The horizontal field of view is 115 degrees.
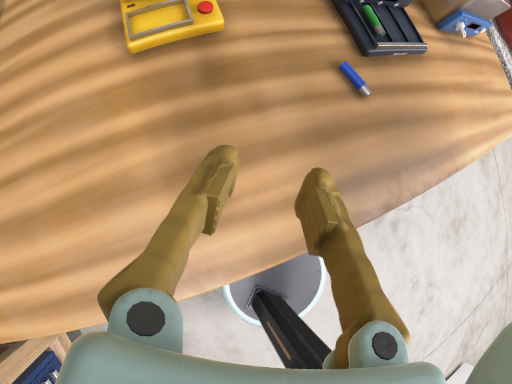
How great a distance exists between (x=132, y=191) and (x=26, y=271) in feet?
0.545

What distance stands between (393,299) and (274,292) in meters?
0.859

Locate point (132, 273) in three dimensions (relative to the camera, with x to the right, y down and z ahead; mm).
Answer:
(-34, 22, 62)

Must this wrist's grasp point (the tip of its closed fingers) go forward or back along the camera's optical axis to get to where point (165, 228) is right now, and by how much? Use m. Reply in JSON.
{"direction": "back", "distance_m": 0.057}

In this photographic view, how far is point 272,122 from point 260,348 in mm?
1184

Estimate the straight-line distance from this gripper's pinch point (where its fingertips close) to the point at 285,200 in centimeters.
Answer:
12.6

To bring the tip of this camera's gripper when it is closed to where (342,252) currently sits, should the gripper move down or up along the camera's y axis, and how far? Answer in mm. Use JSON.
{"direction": "down", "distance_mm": 29}

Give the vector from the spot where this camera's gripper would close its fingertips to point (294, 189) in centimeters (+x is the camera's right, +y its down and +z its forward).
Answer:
(3.3, 0.3, 12.5)

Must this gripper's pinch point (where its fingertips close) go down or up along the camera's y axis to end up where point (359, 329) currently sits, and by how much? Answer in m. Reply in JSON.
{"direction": "down", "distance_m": 0.049}

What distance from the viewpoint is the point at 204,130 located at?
245 mm

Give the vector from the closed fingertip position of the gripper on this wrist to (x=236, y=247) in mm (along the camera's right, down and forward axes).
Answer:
(-26, 60, 110)

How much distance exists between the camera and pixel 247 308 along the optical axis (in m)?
0.889

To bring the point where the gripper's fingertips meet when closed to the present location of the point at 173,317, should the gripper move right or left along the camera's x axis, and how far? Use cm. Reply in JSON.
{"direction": "left", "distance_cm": 2.6}

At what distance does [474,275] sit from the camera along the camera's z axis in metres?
1.468

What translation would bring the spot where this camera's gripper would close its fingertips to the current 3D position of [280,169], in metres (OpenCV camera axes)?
(0.018, -0.017, 0.123)

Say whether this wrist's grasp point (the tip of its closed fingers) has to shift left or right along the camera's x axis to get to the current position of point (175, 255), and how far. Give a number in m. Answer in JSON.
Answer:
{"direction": "left", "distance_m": 0.031}

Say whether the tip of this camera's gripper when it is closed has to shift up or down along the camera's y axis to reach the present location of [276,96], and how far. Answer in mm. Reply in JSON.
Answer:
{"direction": "up", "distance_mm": 97}

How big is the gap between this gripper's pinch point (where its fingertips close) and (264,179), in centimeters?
11.9

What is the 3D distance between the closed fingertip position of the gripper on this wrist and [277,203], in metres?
0.123

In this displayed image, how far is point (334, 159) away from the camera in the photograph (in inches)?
10.73
